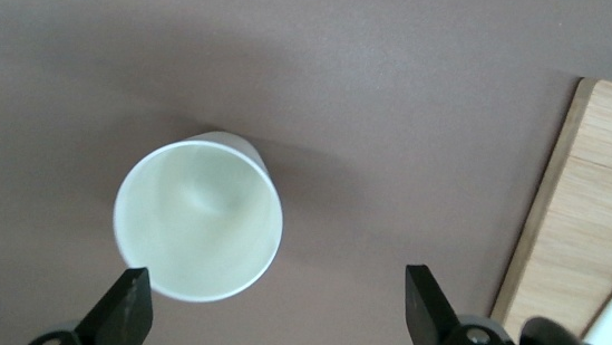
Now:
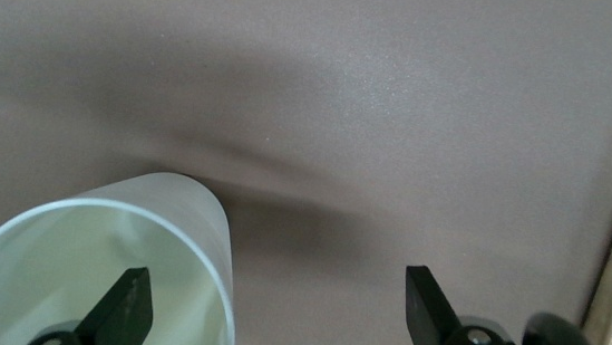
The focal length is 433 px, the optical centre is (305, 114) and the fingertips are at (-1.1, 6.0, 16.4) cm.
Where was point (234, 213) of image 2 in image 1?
[268, 161]
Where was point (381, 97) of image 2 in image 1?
[373, 76]
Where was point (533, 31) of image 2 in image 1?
[484, 26]
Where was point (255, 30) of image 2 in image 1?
[281, 28]
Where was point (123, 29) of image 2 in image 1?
[186, 28]
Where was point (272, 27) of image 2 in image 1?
[293, 26]
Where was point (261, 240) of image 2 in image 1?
[286, 180]
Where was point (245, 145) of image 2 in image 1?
[274, 112]
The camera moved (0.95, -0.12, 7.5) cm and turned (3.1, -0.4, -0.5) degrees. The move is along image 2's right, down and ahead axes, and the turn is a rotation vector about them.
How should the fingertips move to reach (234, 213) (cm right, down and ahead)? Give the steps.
In image 1: (268, 161)
Lens distortion: small
Without the rotation = (268, 161) rotated by (-3.1, 0.4, 0.5) degrees = (270, 185)
Parallax in x = 270 - 234 = 36 px
Pixels from centre = 270 - 305 = -35 px
Depth = (focal length * move right - pixels from centre * move ahead) / parallax = (433 * 0.95 - (-35) * 7.5) / 36 = (411.35 - (-262.5)) / 36 = 673.85 / 36 = 18.7 cm
Right of the camera = (x - centre x) * depth / focal length = (234 - 305) * 18.7 / 433 = -3.1 cm
Down from the camera = (y - centre y) * depth / focal length = (213 - 114) * 18.7 / 433 = 4.3 cm
From the fingertips = (right, down, depth) - fingertips = (-3.1, 4.3, 18.7) - (-1.1, 6.0, 16.4) = (-2.0, -1.7, 2.3) cm
Between the fingers? no
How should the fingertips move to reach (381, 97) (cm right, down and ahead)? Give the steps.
In image 1: (373, 76)
Lens distortion: small
Without the rotation = (373, 76) rotated by (-3.1, 0.4, 0.5) degrees = (376, 100)
Parallax in x = 376 - 381 = -5 px, too small to triangulate
Estimated depth ~ 19.6 cm
Right of the camera = (x - centre x) * depth / focal length = (381 - 305) * 19.6 / 433 = 3.4 cm
Down from the camera = (y - centre y) * depth / focal length = (97 - 114) * 19.6 / 433 = -0.8 cm
From the fingertips = (right, down, depth) - fingertips = (3.4, -0.8, 19.6) - (-1.1, 6.0, 16.4) = (4.5, -6.8, 3.2) cm
Between the fingers? no
